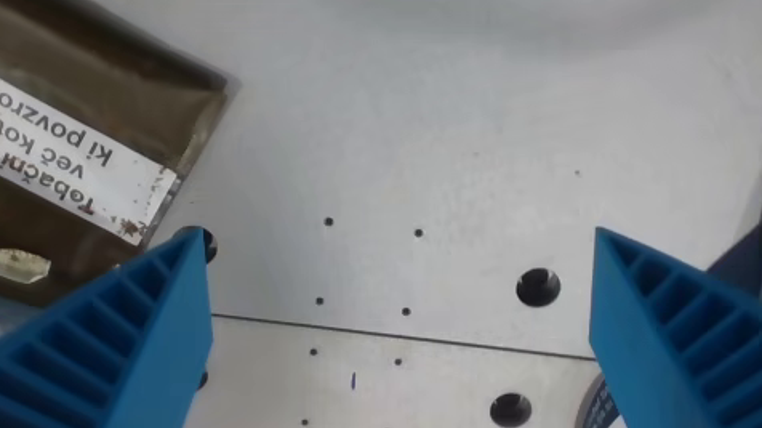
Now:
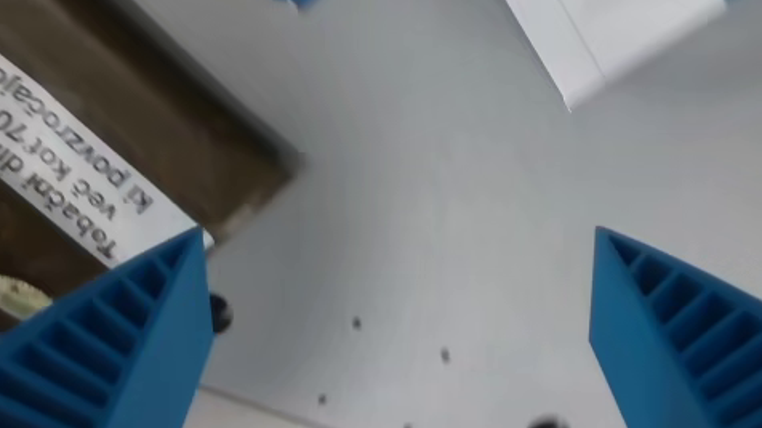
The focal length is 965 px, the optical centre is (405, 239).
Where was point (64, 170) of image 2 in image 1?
[29, 143]
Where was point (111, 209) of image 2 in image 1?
[78, 168]
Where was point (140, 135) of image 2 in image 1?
[83, 93]
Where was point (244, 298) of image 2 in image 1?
[222, 224]
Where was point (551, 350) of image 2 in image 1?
[515, 204]
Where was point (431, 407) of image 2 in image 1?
[421, 286]
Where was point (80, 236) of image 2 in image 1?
[60, 200]
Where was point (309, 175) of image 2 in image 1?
[245, 93]
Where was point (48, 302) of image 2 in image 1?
[48, 264]
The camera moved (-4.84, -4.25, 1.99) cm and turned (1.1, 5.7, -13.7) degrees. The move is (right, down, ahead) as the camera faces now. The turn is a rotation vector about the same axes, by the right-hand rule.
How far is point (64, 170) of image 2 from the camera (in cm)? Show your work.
In image 1: (29, 143)
Lens distortion: small
With the camera's turn undone = (29, 143) rotated by (-1.1, -5.7, 13.7) degrees = (-51, 56)
Shift in x = -51 - 64 = -115 px
Pixels from centre = -51 - 405 = -456 px
Depth = (focal length × move right - pixels from centre × move ahead) / shift = (965 × (-4.84) - (-456) × 1.99) / (-115) = (-4670.6 - (-907.44)) / (-115) = -3763.16 / (-115) = 32.7 cm
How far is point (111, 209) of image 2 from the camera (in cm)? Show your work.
In image 1: (78, 168)
Lens distortion: small
With the camera's turn undone = (78, 168) rotated by (-1.1, -5.7, 13.7) degrees = (-6, 94)
Shift in x = -6 - 111 = -117 px
Pixels from centre = -6 - 405 = -411 px
Depth = (focal length × move right - pixels from centre × move ahead) / shift = (965 × (-4.84) - (-411) × 1.99) / (-117) = (-4670.6 - (-817.89)) / (-117) = -3852.71 / (-117) = 32.9 cm
